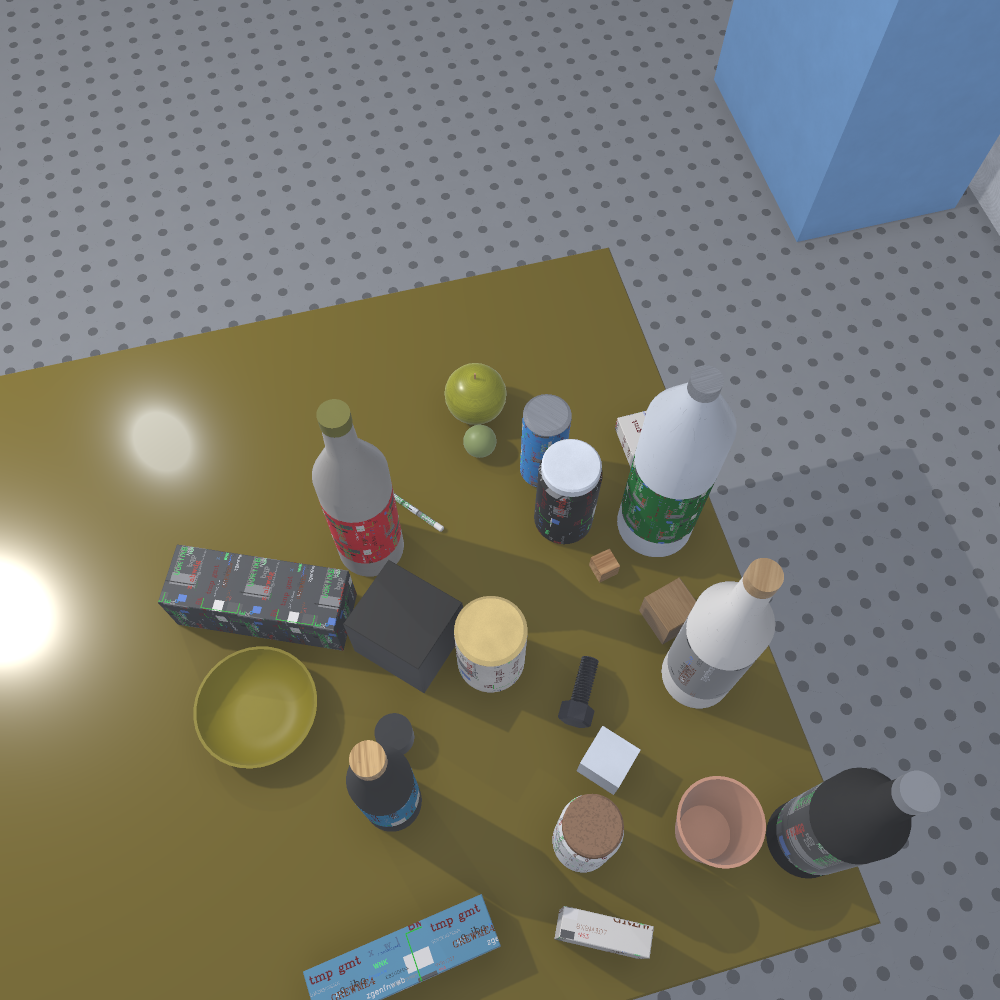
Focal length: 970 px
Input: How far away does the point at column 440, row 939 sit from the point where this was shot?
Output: 92 centimeters
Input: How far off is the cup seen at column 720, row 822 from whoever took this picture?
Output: 100 centimeters
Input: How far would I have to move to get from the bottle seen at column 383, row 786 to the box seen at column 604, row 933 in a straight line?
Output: 25 centimeters
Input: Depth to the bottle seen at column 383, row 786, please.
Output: 84 centimeters
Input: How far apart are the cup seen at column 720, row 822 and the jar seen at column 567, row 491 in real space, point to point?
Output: 37 centimeters
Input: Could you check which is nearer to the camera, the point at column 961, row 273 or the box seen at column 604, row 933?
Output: the box seen at column 604, row 933
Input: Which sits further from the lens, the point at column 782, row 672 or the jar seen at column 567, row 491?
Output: the point at column 782, row 672
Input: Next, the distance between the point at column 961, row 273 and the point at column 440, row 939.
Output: 181 centimeters
